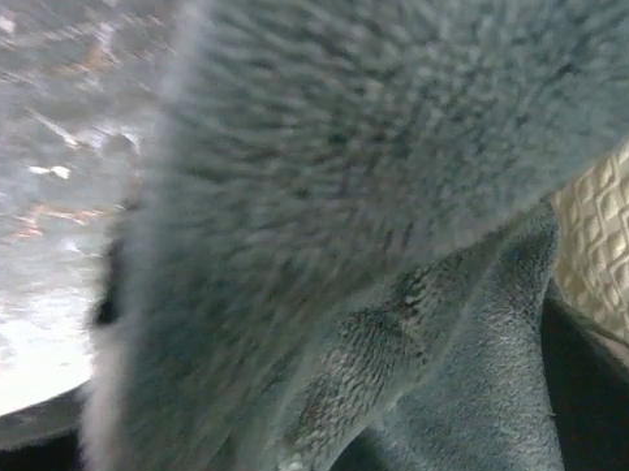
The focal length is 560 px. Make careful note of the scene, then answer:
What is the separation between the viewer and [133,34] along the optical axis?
0.177m

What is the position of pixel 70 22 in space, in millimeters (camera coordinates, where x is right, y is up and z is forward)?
(-65, 58, 165)

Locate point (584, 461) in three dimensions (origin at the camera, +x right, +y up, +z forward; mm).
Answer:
(55, -46, 107)

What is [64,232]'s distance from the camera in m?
0.190

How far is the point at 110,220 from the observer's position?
200 mm

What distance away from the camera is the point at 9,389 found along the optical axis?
20.1 centimetres

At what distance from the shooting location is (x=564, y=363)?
0.120 meters

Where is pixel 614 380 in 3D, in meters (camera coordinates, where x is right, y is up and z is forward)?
(0.052, -0.025, 0.090)

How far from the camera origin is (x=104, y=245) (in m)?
0.203

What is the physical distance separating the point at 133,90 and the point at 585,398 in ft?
0.510

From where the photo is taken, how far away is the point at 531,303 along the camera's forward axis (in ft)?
0.639

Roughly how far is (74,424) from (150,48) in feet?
0.435

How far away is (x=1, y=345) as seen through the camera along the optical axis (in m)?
0.193

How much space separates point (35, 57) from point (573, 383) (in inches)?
6.26

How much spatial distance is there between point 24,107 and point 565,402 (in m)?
0.160

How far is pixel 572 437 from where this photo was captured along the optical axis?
4.55 inches
